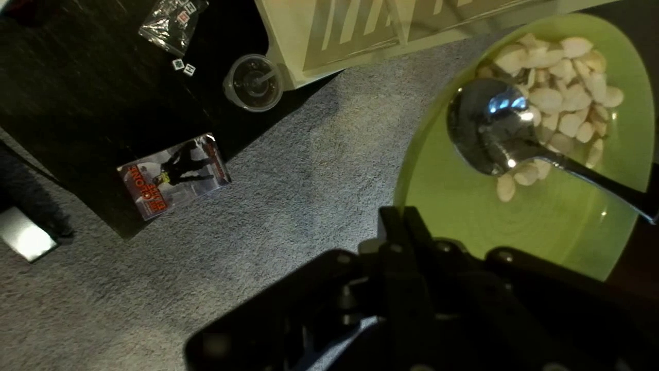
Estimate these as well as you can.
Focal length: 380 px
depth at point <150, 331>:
116.3 cm
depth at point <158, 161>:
69.1 cm
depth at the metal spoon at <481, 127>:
18.5 cm
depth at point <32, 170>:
95.6 cm
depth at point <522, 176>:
21.5 cm
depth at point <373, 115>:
140.5 cm
